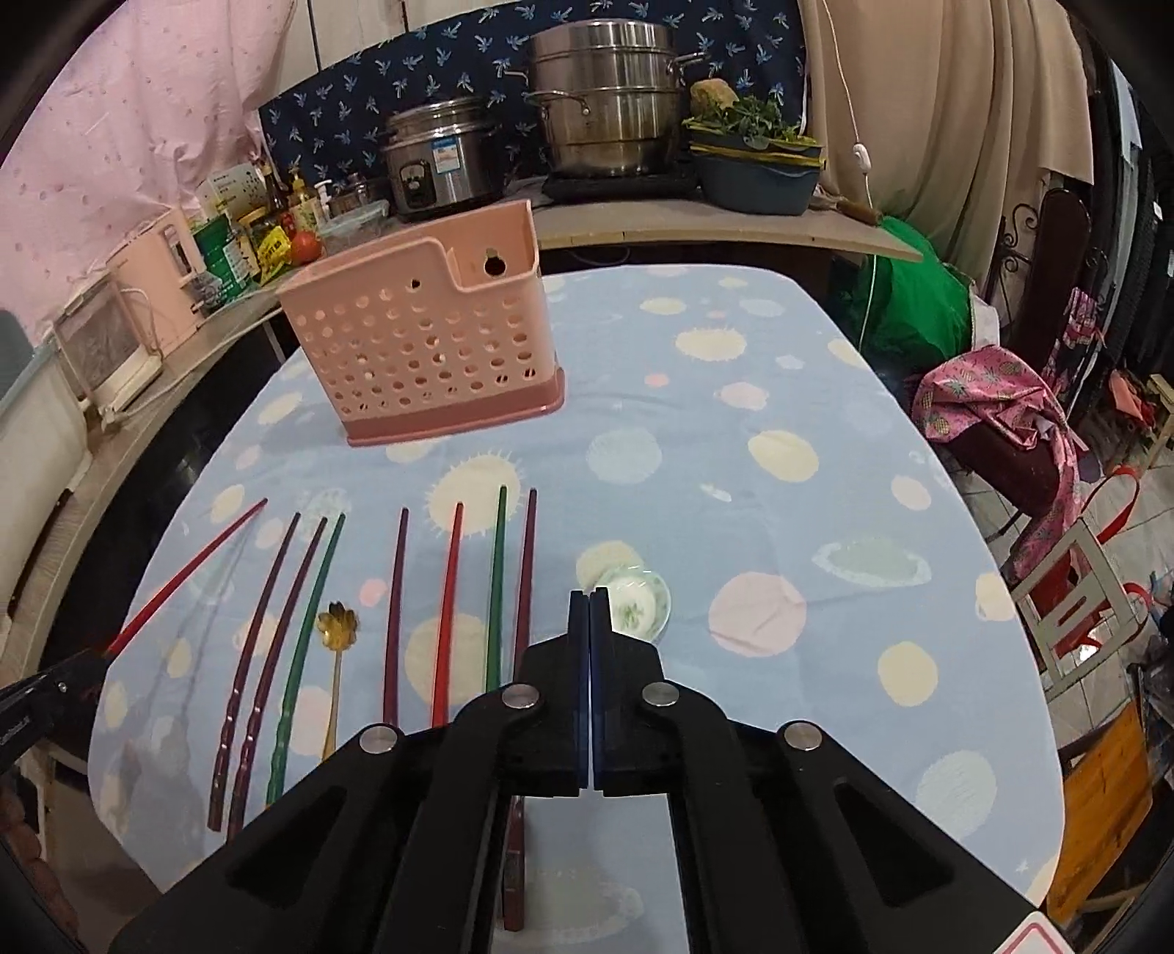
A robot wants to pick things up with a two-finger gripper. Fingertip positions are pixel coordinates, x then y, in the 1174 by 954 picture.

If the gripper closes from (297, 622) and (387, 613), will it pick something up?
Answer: Yes

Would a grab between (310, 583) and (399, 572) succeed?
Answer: No

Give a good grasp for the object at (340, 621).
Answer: [[297, 622], [387, 625]]

